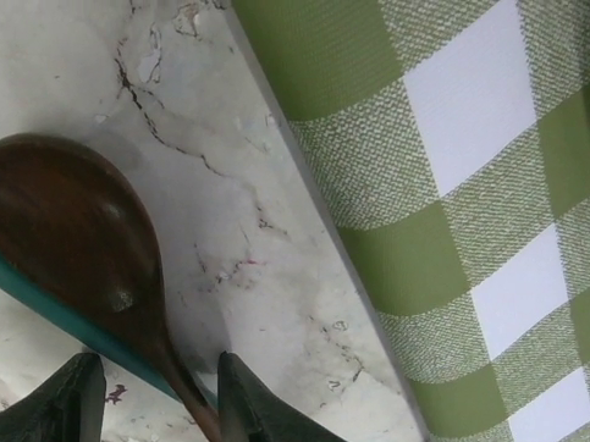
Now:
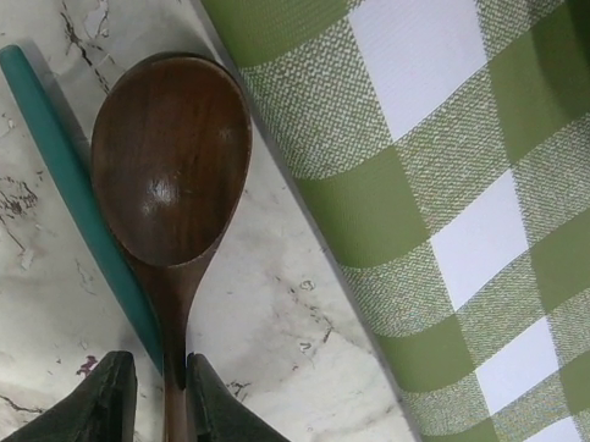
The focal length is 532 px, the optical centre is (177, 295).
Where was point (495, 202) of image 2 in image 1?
[537, 255]
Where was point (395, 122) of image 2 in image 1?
[442, 180]
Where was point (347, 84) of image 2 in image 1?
[398, 142]
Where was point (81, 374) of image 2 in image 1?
[107, 400]
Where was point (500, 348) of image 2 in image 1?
[534, 397]
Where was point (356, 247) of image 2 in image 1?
[394, 295]
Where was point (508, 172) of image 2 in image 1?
[552, 226]
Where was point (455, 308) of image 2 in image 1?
[491, 357]
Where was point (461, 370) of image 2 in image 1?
[493, 418]
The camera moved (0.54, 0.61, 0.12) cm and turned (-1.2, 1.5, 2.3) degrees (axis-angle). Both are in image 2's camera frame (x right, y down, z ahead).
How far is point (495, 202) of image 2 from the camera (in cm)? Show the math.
In image 1: (537, 255)
Lens distortion: small
Corrected for the turn = (537, 255) rotated by (1.2, -1.5, -2.3) degrees = (516, 231)
Disparity in y = 231 - 202 = 29 px
Pixels from centre = 231 - 295 = -64 px
Depth = (focal length * move down - pixels from centre * move ahead) / disparity = (532 * 0.61 - (-64) * 0.12) / 29 = (324.52 - (-7.68)) / 29 = 332.2 / 29 = 11.5 cm
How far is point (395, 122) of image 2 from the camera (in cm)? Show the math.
In image 1: (442, 180)
Lens distortion: small
Corrected for the turn = (442, 180) rotated by (1.2, -1.5, -2.3) degrees = (421, 160)
Disparity in y = 160 - 122 = 38 px
Pixels from centre = 160 - 295 = -135 px
Depth = (focal length * move down - pixels from centre * move ahead) / disparity = (532 * 0.61 - (-135) * 0.12) / 38 = (324.52 - (-16.2)) / 38 = 340.72 / 38 = 9.0 cm
